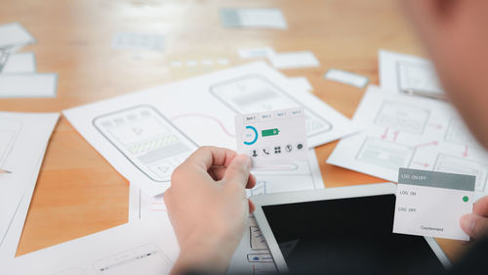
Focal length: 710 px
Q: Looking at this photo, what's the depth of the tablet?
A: The tablet sits about 65.8 centimetres away.
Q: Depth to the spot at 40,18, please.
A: Estimated at 95.6 centimetres.
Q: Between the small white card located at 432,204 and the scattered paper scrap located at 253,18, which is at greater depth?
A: The scattered paper scrap sits farther back.
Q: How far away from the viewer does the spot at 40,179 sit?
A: Roughly 68.4 centimetres.
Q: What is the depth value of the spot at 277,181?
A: It's about 69.8 centimetres away.
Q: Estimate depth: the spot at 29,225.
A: That's 63.6 centimetres.
